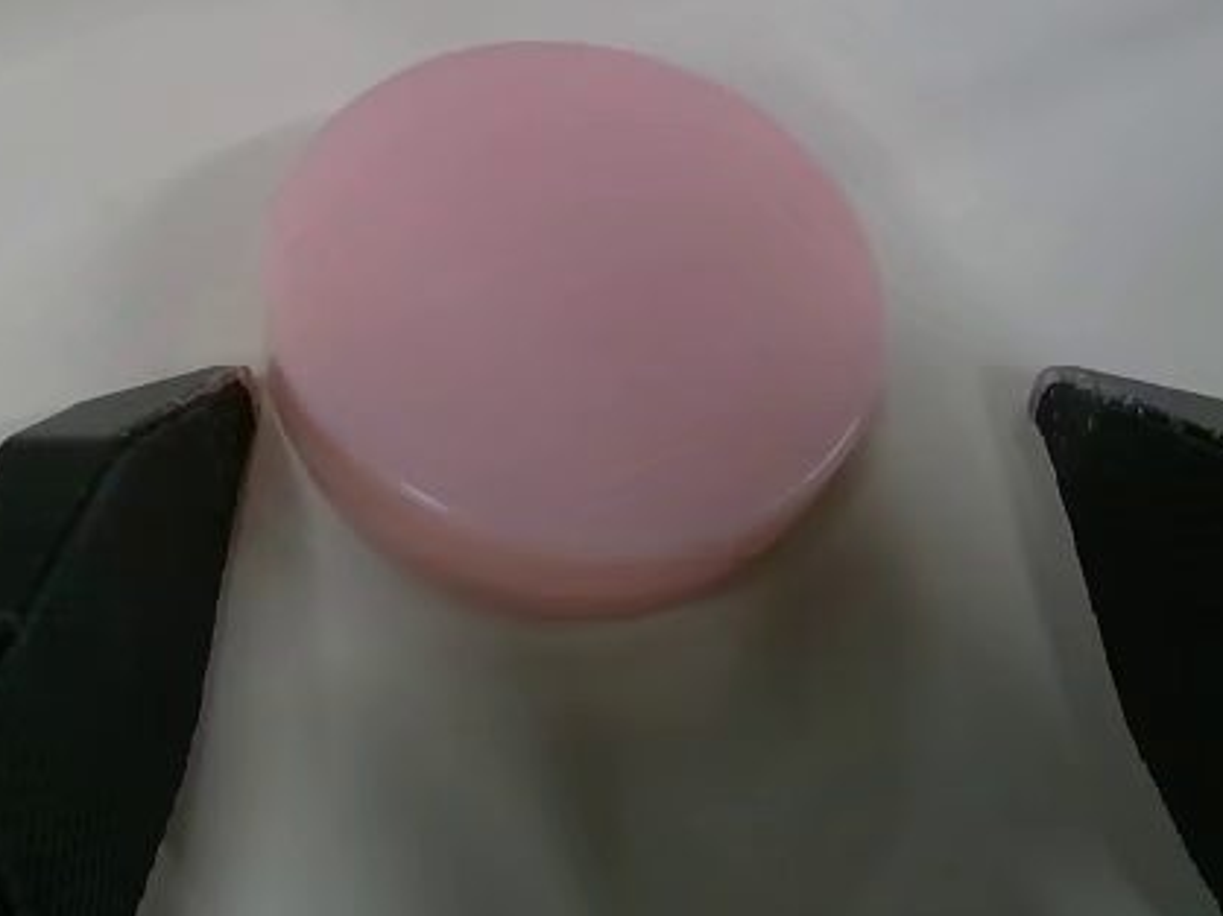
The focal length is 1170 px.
Input: What would you say the width of the pink sponge is? Roughly is fine.
Output: About 51 millimeters.
Input: Give the depth of the pink sponge relative to the camera. Roughly is fine.
Output: 93 millimeters.
